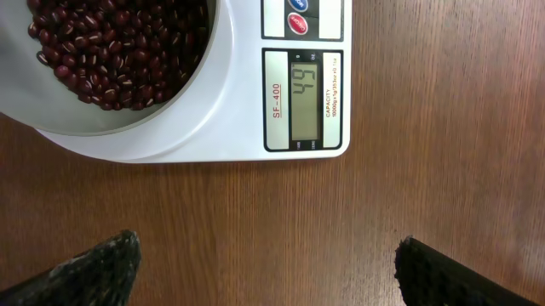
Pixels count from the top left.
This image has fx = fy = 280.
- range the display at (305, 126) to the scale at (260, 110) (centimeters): 3.3
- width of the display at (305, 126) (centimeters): 1.9
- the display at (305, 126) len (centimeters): 5.2
